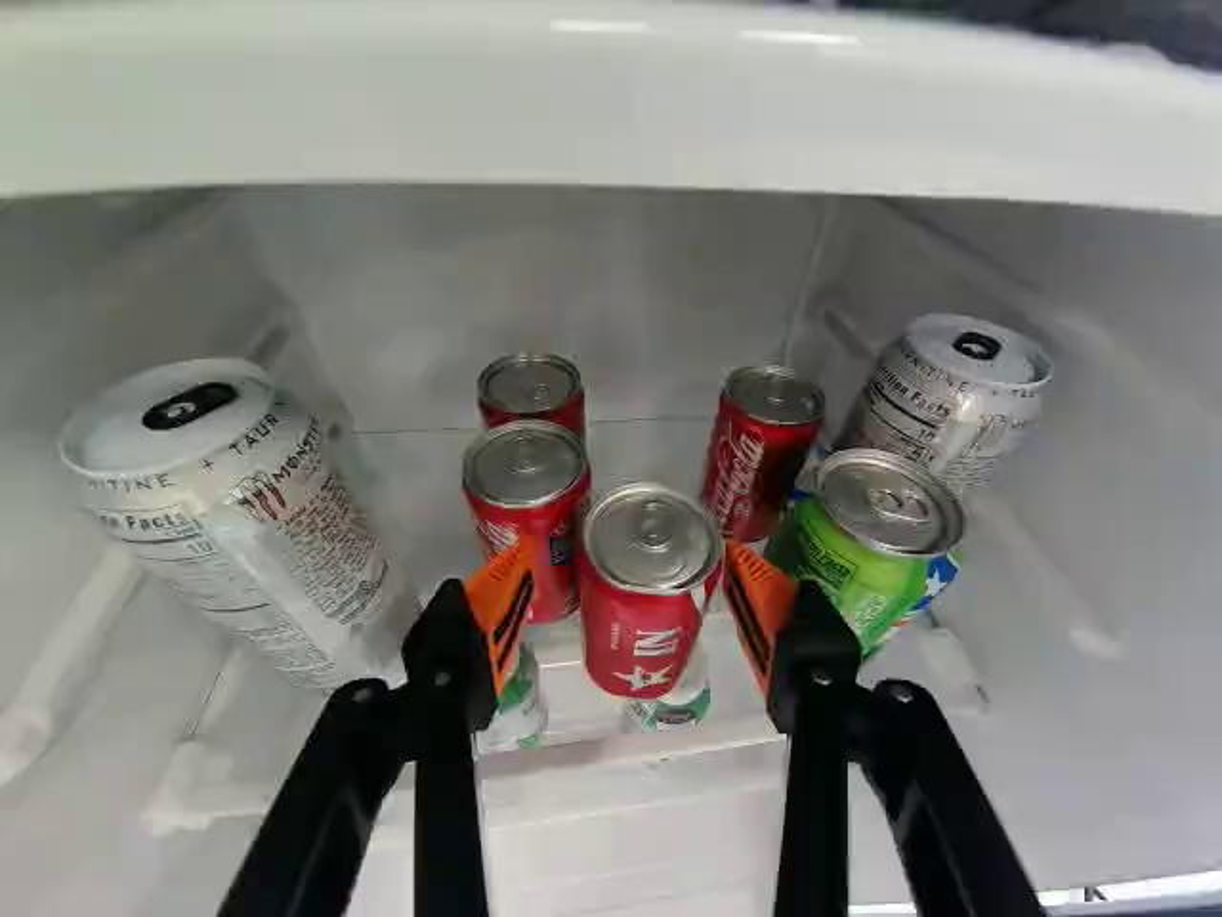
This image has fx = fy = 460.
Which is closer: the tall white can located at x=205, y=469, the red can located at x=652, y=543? tall white can
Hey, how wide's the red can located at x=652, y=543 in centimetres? 4.9
